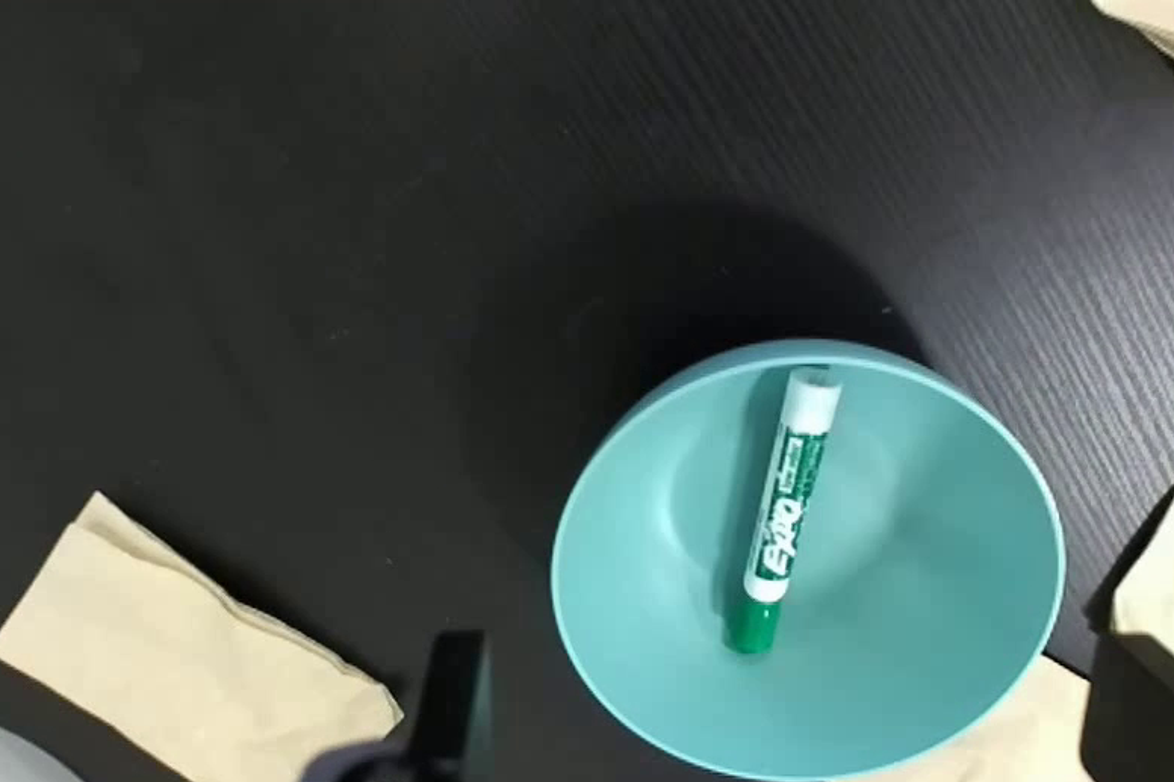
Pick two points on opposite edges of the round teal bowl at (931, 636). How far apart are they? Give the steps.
Real span ≈ 17.3 cm
Opposite edges: (613, 428), (996, 707)
Apparent span = sqrt((996 - 613)^2 + (707 - 428)^2) = 474 px
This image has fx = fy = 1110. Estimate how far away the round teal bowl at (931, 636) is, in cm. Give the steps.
Distance from the camera = focal length * real span / apparent span = 1110 * 17.3 / 474 = 40.5 cm
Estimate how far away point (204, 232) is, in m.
0.40
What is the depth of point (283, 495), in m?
0.45
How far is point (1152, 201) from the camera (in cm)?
37.6
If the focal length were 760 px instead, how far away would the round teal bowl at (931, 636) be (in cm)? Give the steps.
Distance from the camera = focal length * real span / apparent span = 760 * 17.3 / 474 = 27.7 cm
